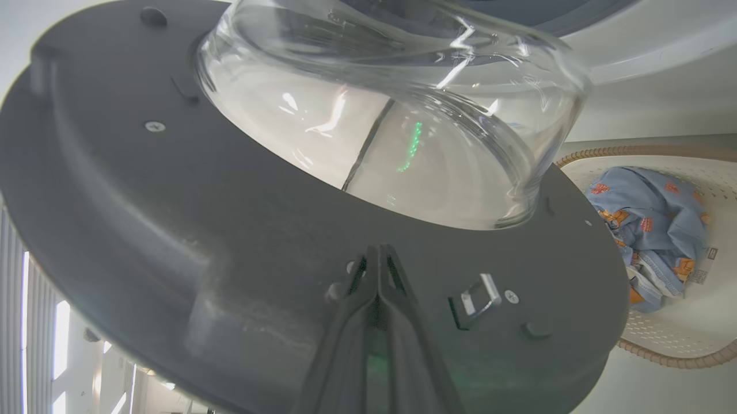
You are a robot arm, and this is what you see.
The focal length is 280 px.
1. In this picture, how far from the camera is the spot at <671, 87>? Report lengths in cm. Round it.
27
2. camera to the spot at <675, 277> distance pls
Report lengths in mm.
325
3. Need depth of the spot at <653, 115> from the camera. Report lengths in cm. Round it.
34
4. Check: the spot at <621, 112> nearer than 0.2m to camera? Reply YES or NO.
NO
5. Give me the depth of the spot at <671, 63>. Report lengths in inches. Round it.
9
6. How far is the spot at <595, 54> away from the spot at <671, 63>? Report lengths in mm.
65
